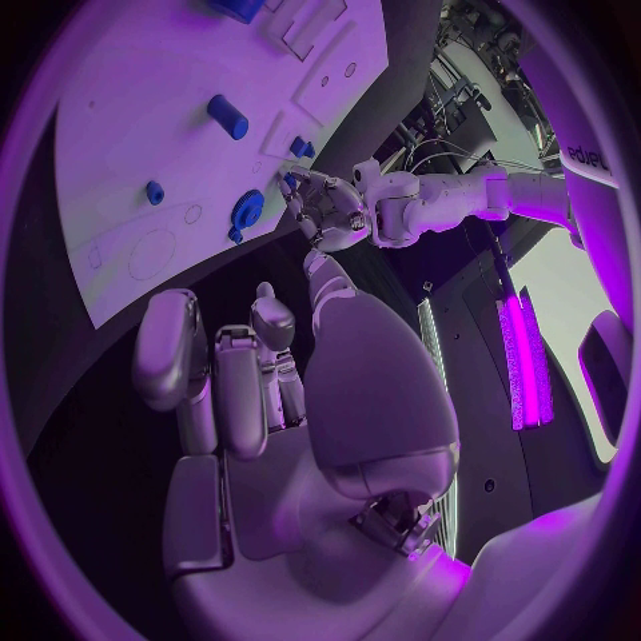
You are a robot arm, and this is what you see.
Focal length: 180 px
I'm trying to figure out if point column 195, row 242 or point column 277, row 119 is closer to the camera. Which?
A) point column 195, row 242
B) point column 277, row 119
B) point column 277, row 119
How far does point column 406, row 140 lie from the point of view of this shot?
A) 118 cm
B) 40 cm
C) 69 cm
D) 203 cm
A) 118 cm
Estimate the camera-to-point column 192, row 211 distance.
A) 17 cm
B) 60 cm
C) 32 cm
A) 17 cm
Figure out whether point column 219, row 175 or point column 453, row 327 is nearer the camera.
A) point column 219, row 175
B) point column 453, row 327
A) point column 219, row 175
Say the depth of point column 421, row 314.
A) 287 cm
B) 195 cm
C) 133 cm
A) 287 cm
